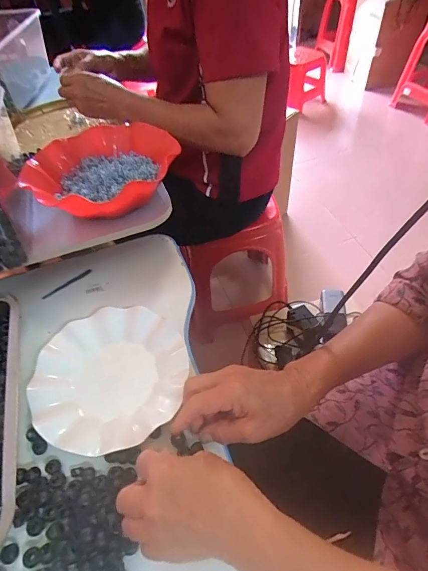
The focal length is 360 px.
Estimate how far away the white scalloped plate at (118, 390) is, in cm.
43.0
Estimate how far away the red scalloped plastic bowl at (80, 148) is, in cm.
54.2
